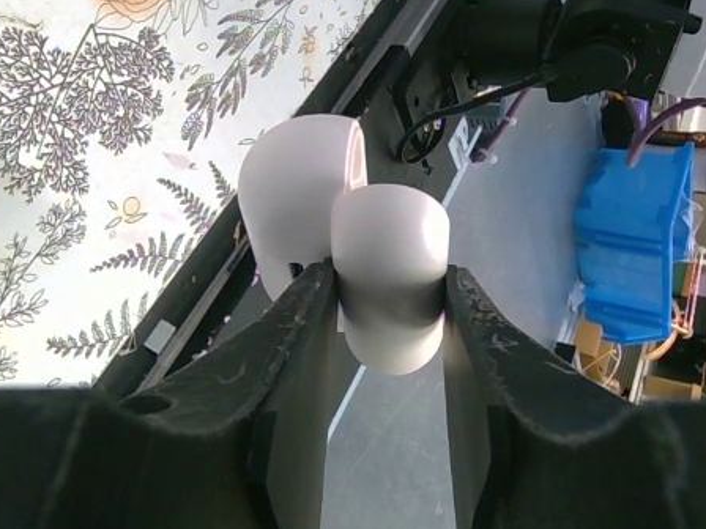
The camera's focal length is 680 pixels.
How wide must the gripper open to fit around the smooth white earbud near (391, 224)? (Unit: inches) Digits only.
=> 0.8
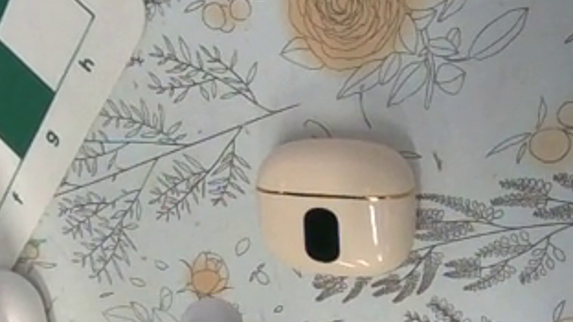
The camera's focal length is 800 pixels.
How wide must the gripper open to fit around the beige charging case? (Unit: inches) Digits only.
=> 2.0
